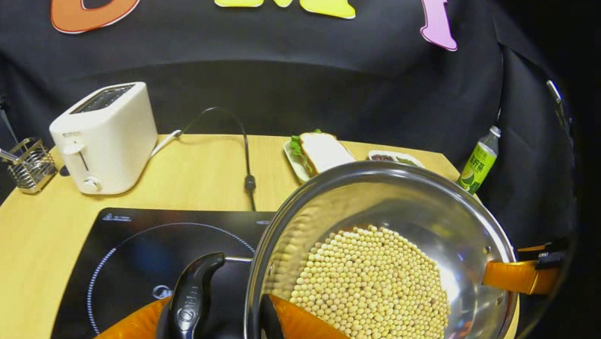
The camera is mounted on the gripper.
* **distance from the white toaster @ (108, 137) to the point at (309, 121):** 0.484 m
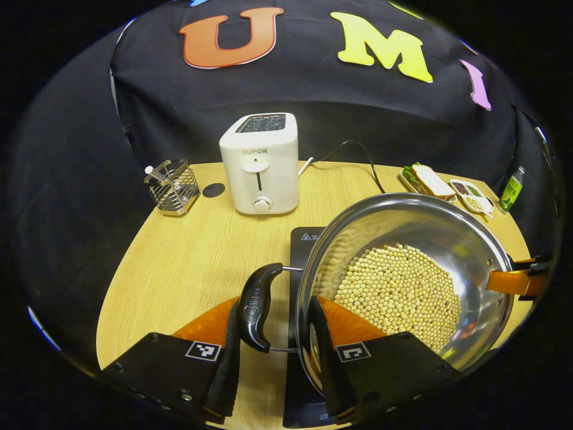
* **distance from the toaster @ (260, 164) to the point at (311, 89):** 0.348 m
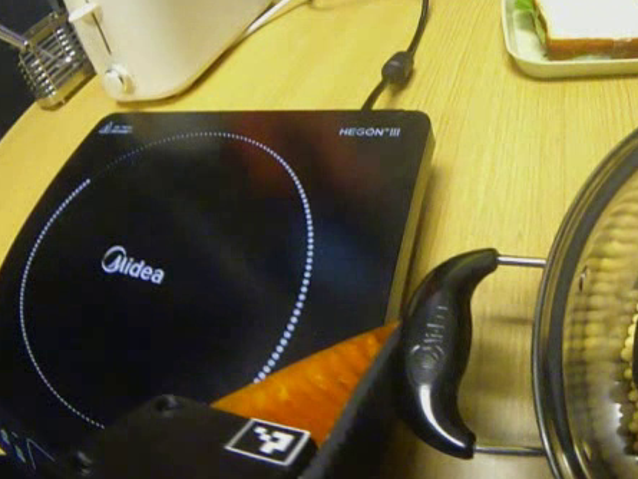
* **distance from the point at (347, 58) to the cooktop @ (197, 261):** 0.257 m
